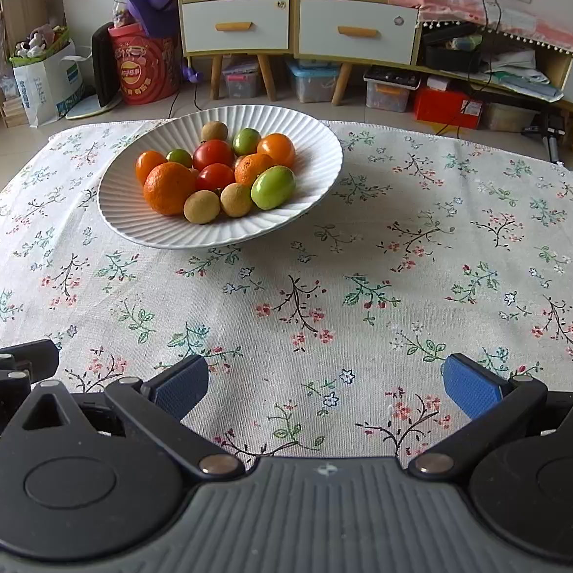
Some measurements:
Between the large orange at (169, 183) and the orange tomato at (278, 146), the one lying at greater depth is the orange tomato.
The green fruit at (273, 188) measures 3 cm across.
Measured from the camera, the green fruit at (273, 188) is 25 cm away.
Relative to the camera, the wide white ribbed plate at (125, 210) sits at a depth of 25 cm.
